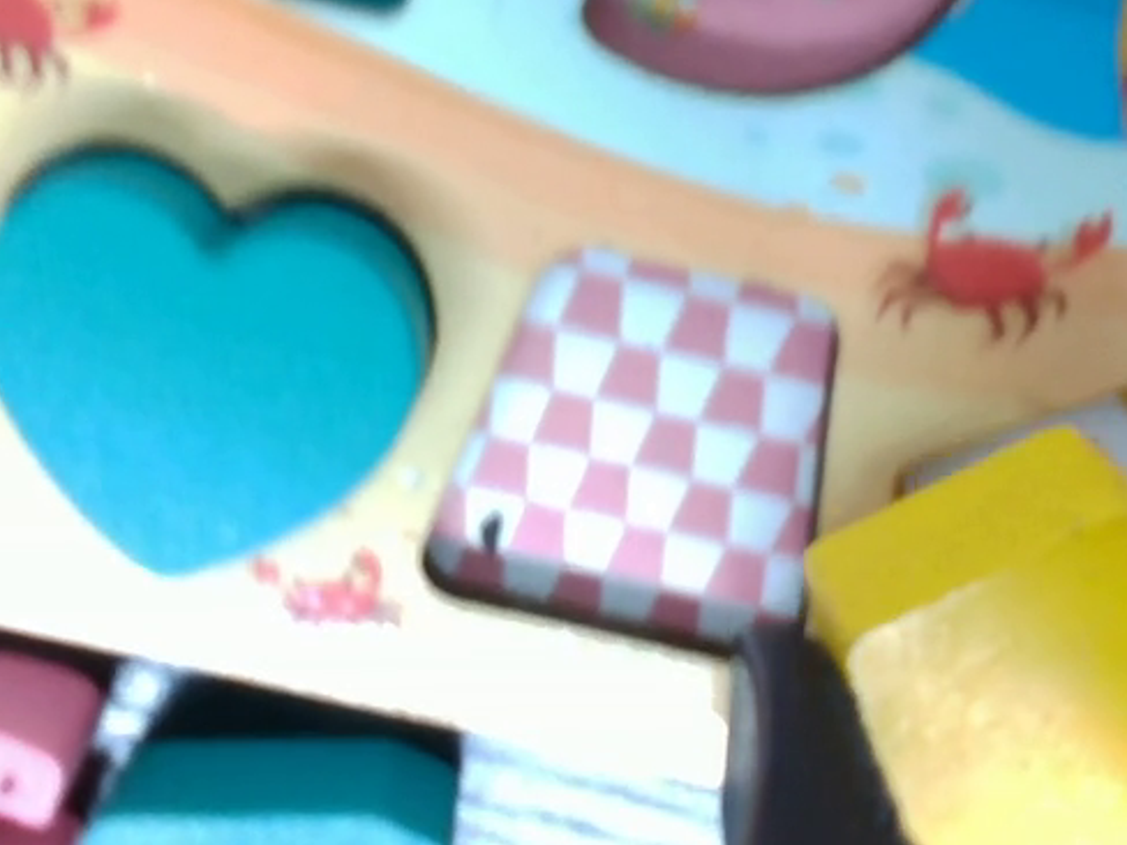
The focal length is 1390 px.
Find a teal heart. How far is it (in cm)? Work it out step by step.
Pixel: (195, 352)
Opposite edges: (146, 567), (228, 214)
Size in the image = sqrt((228 - 146)^2 + (567 - 214)^2) = 362 px
Actual size ≈ 2.9 cm
Depth = focal length * actual size / size in the image = 1390 * 2.9 / 362 = 11.1 cm
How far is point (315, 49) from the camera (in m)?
0.101
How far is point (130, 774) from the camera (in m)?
0.159
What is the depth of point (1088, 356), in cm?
10.7
